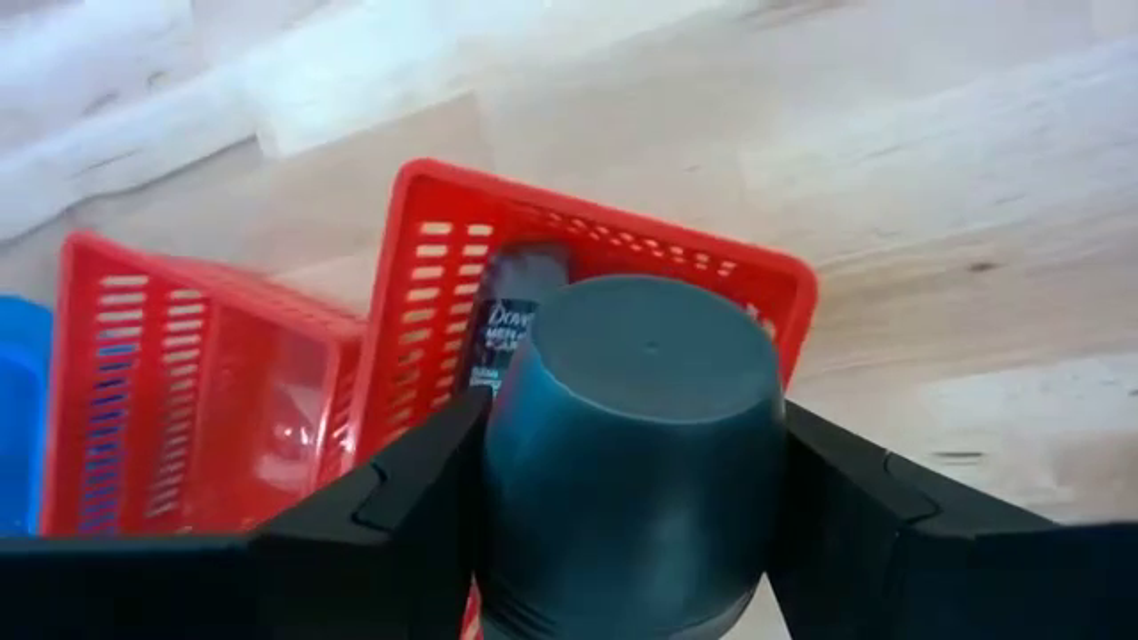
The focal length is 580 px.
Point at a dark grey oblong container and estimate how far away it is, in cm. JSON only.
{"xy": [637, 432], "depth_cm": 6.9}
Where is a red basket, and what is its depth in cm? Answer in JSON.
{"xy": [203, 370], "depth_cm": 25.7}
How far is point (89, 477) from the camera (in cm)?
22.7
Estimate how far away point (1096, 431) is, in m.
0.175
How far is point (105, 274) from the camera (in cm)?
20.5
